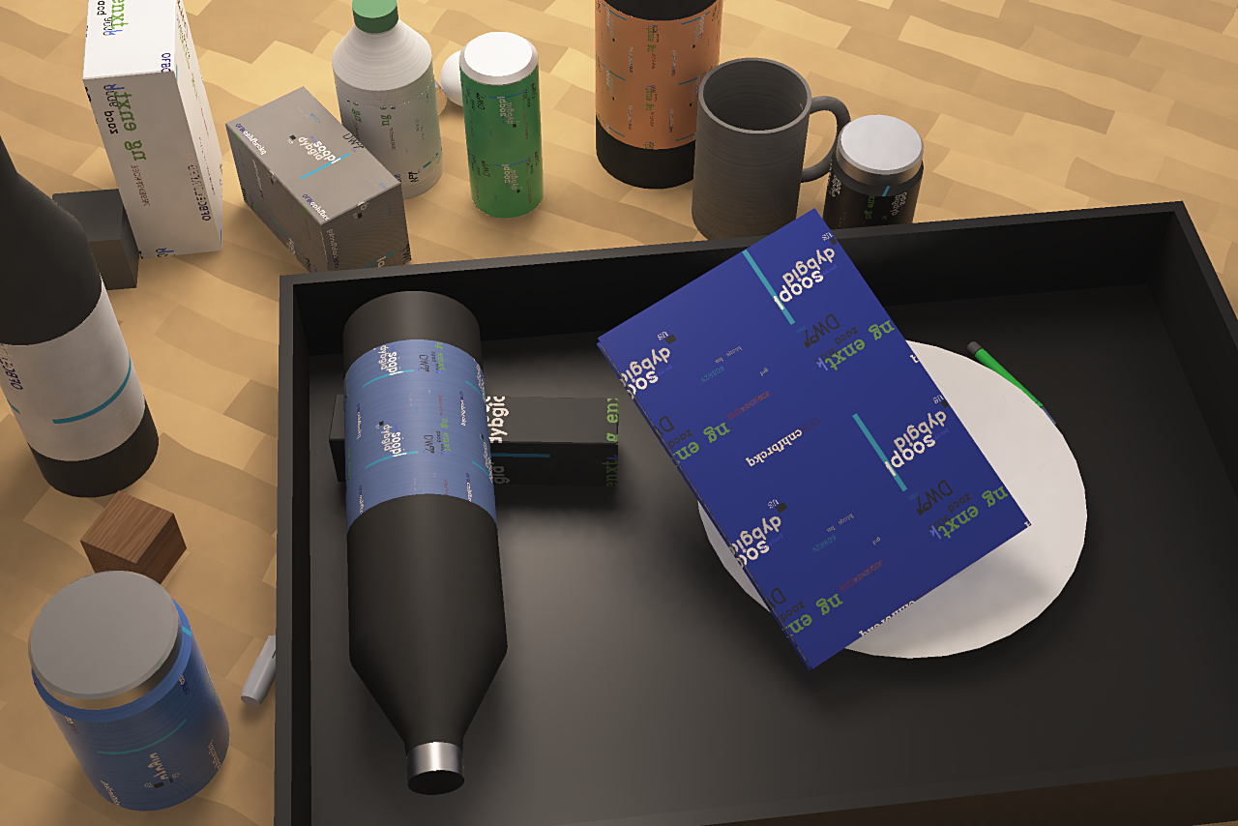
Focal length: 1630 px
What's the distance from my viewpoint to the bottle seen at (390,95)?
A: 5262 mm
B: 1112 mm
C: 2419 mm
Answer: B
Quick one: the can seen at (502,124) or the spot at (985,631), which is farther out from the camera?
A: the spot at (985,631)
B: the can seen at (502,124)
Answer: B
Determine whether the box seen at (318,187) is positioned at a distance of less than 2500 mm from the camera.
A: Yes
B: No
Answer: A
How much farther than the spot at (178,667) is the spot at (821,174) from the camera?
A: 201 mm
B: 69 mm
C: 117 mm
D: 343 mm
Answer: D
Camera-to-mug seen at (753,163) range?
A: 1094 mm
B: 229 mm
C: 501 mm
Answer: A
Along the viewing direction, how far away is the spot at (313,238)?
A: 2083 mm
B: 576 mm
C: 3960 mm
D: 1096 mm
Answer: D
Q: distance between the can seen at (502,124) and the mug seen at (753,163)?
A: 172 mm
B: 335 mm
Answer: A
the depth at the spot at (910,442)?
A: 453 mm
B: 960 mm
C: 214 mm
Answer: B
